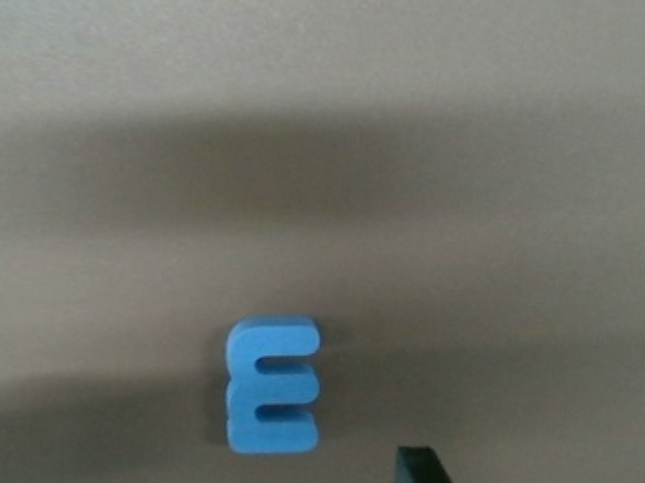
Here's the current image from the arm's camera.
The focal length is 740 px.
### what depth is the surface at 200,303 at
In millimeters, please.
Close to 195 mm.

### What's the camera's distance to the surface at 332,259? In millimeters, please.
The depth is 198 mm.

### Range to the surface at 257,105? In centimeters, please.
Approximately 18.4 cm.

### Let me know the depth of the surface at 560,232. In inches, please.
8.1 in or so.

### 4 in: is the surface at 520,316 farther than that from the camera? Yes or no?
Yes.

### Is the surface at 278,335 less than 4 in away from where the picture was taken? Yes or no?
No.

